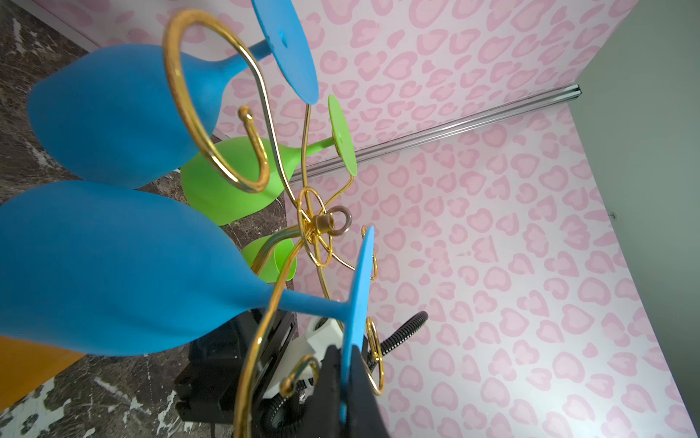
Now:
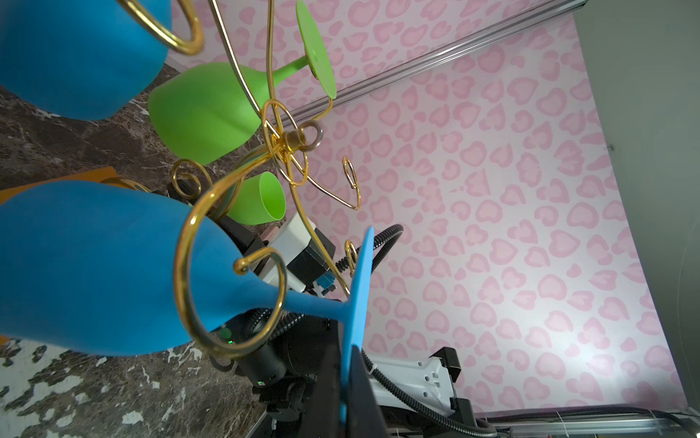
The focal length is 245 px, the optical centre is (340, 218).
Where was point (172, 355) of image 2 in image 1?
[162, 425]
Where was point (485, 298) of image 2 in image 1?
[496, 373]
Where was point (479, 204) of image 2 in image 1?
[487, 270]
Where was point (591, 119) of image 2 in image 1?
[593, 197]
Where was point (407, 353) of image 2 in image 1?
[411, 432]
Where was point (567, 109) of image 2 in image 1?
[569, 186]
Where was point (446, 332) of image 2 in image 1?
[454, 409]
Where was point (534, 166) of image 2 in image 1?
[540, 237]
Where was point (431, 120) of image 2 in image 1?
[438, 185]
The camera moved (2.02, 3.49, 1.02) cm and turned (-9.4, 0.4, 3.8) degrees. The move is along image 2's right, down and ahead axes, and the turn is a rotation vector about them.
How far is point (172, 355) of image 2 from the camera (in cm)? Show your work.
Same point in image 1: (162, 425)
Lens distortion: small, but non-square pixels can throw off triangulation
Depth by eye ≈ 37.9 cm
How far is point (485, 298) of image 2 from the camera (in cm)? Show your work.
Same point in image 1: (496, 373)
Lens distortion: small, but non-square pixels can throw off triangulation
Depth by eye ≈ 74.0 cm
